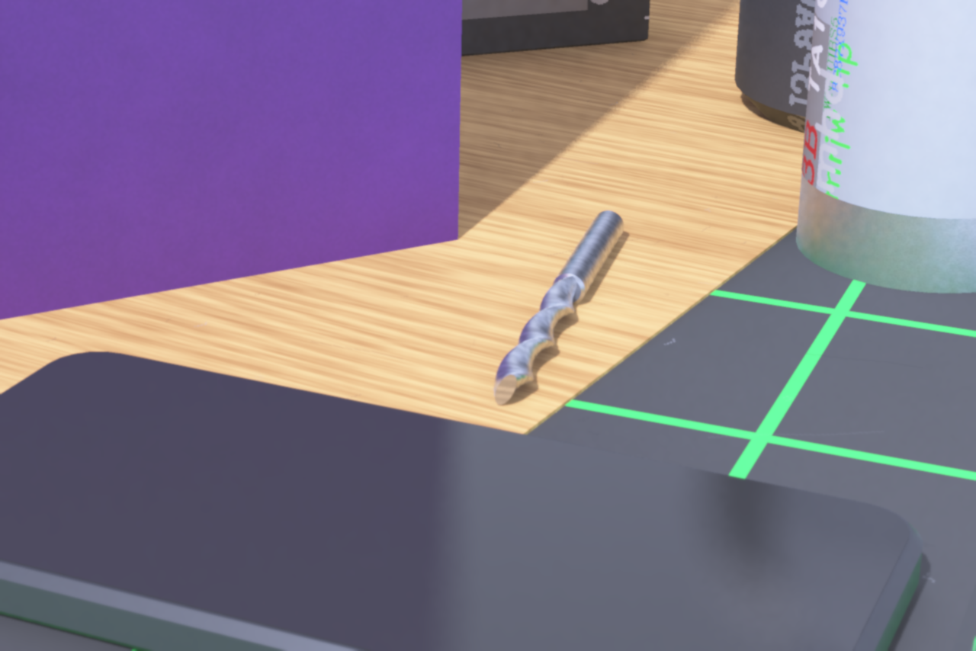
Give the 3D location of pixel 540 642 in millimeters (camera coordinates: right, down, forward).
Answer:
(7, 39, 258)

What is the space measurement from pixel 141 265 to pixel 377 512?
11.0cm

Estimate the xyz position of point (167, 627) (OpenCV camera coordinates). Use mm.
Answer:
(-41, 38, 265)

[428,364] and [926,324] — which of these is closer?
[428,364]

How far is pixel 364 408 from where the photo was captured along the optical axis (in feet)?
1.05

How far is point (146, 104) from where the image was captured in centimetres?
37.1

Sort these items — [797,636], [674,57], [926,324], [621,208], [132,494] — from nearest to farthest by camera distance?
[797,636], [132,494], [926,324], [621,208], [674,57]

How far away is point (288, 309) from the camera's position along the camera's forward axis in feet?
1.24

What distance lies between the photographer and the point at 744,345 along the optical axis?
0.37 meters

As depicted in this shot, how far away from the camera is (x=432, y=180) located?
1.332 feet

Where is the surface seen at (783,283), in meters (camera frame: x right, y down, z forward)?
(0.056, -0.008, 0.398)

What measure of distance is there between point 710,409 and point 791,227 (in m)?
0.09

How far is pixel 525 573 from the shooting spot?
10.78 inches

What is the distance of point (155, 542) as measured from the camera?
28.0 centimetres

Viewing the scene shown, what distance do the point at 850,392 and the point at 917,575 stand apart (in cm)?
7.0

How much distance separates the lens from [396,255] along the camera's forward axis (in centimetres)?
40.5

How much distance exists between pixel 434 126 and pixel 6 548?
0.15 meters

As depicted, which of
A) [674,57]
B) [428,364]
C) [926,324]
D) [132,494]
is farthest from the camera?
[674,57]

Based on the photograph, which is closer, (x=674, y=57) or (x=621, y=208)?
(x=621, y=208)

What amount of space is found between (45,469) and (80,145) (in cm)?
8.6

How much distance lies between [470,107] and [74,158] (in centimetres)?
15.0

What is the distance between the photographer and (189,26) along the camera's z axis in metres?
0.37
